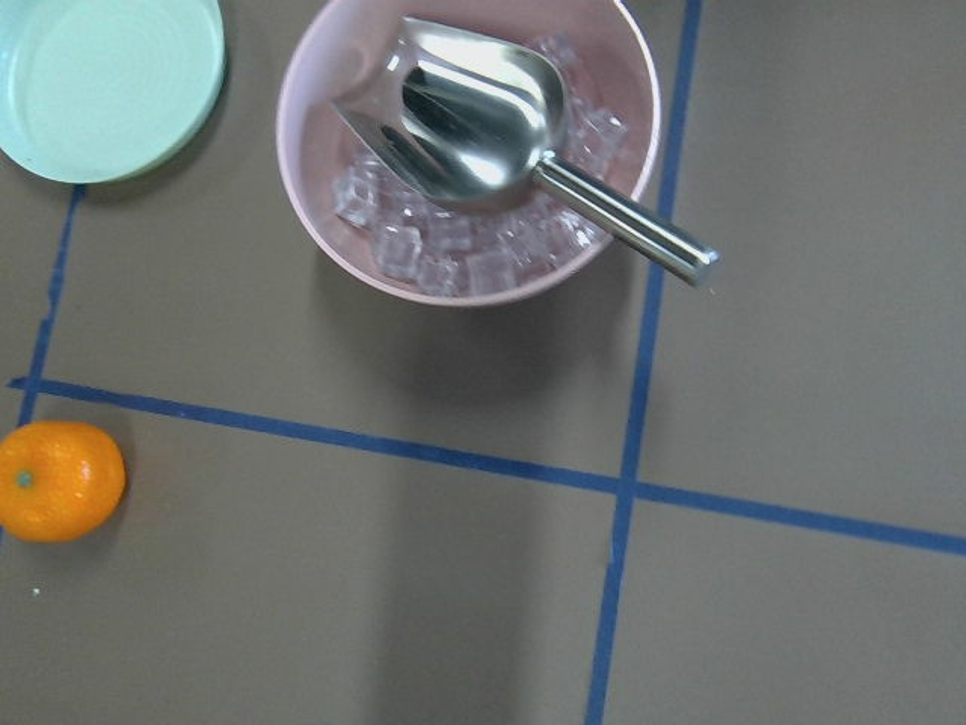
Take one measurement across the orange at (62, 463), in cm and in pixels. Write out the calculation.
Real span ≈ 7.1 cm
Endpoints: (62, 422), (62, 539)
Apparent span = 539 - 422 = 117 px
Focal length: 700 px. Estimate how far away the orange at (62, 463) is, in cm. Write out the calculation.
Depth = focal length * real span / apparent span = 700 * 7.1 / 117 = 42.5 cm
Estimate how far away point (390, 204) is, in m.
0.413
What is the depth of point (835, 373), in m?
0.414
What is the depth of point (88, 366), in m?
0.475
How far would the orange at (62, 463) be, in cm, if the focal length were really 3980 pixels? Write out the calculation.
Depth = focal length * real span / apparent span = 3980 * 7.1 / 117 = 241.5 cm
